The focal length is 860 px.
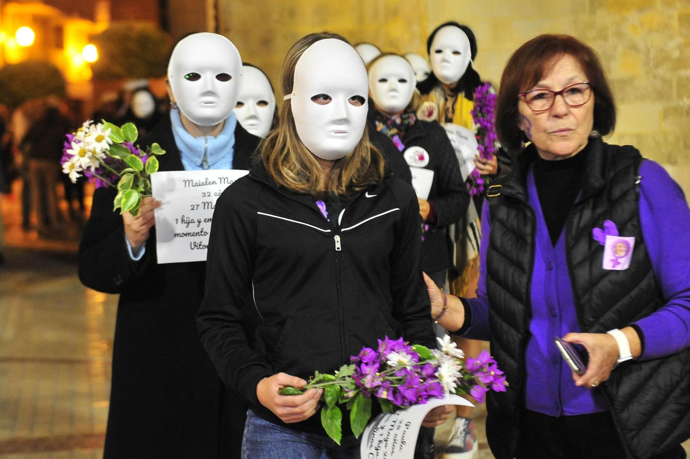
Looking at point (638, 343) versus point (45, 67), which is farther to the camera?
point (45, 67)

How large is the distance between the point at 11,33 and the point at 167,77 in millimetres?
18660

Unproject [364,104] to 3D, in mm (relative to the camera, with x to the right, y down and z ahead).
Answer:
(51, -328, 2273)

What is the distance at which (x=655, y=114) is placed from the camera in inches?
258

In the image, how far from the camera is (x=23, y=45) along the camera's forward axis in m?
20.0

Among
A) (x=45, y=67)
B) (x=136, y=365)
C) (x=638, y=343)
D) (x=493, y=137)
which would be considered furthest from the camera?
(x=45, y=67)

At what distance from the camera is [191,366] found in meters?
2.89

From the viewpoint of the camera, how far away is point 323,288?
2070 millimetres

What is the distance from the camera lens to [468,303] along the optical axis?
8.01 ft

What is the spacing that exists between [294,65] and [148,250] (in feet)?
3.12

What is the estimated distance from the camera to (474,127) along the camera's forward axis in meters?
4.61

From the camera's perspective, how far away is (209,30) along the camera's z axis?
10406mm

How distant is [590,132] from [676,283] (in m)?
0.45

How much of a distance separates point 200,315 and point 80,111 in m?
17.4

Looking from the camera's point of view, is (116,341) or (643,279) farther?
(116,341)

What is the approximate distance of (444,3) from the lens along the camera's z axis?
7.16 meters

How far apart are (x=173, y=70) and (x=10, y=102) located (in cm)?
1222

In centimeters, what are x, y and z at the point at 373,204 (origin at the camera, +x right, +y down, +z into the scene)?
(7, -6, 216)

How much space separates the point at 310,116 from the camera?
7.25ft

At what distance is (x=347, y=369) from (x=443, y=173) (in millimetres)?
2498

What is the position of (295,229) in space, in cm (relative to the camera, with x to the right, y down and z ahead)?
(-12, 0, 209)

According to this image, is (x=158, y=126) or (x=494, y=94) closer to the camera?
(x=158, y=126)

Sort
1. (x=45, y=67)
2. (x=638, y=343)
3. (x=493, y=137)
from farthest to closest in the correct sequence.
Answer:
1. (x=45, y=67)
2. (x=493, y=137)
3. (x=638, y=343)
